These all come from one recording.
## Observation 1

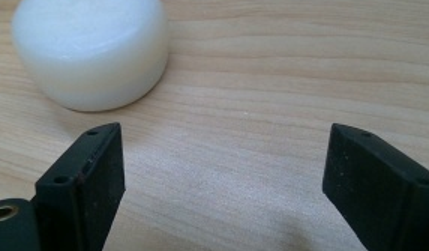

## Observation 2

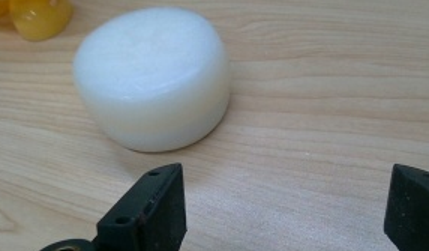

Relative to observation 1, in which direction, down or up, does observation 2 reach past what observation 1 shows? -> up
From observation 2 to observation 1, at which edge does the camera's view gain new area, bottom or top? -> bottom
